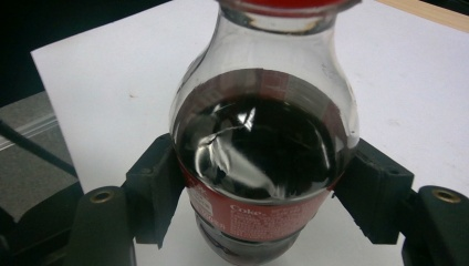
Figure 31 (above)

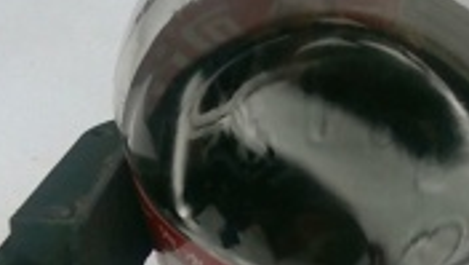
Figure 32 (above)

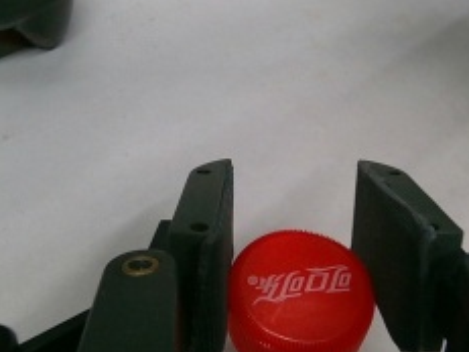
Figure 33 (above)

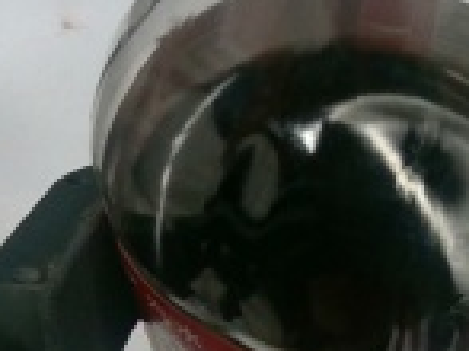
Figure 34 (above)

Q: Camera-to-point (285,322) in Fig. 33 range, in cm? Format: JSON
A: {"answer_cm": 8.1}
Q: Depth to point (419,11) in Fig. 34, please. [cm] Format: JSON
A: {"answer_cm": 6.3}
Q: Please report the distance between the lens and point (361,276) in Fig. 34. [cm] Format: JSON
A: {"answer_cm": 6.7}
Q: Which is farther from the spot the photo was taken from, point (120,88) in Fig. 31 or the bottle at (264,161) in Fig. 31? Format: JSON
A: {"answer": "point (120,88) in Fig. 31"}
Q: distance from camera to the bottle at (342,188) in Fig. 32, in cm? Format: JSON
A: {"answer_cm": 6.4}
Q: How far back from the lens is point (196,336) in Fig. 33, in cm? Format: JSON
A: {"answer_cm": 8.0}
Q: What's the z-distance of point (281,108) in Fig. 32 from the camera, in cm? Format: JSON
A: {"answer_cm": 6.4}
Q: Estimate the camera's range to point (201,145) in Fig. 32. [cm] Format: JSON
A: {"answer_cm": 6.9}
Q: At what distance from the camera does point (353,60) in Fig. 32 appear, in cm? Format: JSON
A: {"answer_cm": 6.2}
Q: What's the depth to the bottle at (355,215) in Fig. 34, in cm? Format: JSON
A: {"answer_cm": 6.6}
